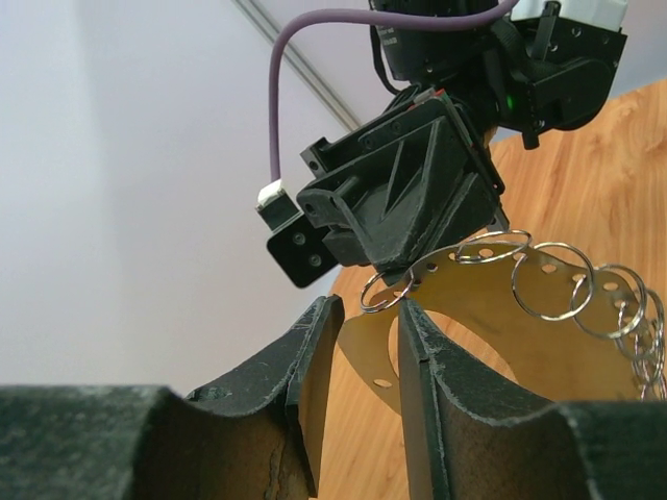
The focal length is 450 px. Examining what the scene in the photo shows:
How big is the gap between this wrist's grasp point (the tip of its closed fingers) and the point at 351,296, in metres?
0.701

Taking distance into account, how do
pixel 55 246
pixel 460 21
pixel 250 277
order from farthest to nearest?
pixel 250 277 > pixel 55 246 > pixel 460 21

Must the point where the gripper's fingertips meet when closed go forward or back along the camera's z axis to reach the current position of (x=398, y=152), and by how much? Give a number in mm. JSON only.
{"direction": "forward", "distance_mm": 53}

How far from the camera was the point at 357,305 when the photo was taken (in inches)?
31.68

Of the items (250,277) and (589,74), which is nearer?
(589,74)

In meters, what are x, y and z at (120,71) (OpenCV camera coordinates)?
(-0.352, -0.296, 0.774)

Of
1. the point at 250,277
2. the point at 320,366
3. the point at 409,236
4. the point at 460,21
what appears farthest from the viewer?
the point at 250,277

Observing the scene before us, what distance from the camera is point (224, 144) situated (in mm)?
865

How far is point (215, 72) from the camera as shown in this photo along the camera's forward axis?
2.882ft

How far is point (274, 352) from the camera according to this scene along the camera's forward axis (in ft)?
0.321

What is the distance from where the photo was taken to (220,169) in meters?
0.851

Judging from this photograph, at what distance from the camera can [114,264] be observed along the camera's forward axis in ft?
2.358

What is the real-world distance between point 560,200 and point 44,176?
0.743 m

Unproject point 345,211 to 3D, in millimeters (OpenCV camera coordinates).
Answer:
(6, -17, 202)

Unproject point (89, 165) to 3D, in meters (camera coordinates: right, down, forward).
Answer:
(-0.375, -0.131, 0.722)

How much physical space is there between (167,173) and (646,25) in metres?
0.801

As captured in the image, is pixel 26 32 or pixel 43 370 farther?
pixel 26 32

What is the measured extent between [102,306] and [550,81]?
672 millimetres

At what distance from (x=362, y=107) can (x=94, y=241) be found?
614 mm

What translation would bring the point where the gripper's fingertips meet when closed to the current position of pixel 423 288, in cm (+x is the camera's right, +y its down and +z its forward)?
(2.0, -0.6, 0.3)

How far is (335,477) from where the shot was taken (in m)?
0.573

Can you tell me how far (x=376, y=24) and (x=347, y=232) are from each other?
0.388 ft

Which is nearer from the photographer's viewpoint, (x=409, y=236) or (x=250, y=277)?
(x=409, y=236)

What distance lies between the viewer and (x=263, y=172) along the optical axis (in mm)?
904

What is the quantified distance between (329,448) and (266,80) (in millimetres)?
718

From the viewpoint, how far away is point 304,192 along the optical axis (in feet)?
0.818

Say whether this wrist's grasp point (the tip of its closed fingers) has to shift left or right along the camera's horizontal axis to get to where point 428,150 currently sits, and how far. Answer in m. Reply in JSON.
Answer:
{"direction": "right", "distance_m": 0.028}
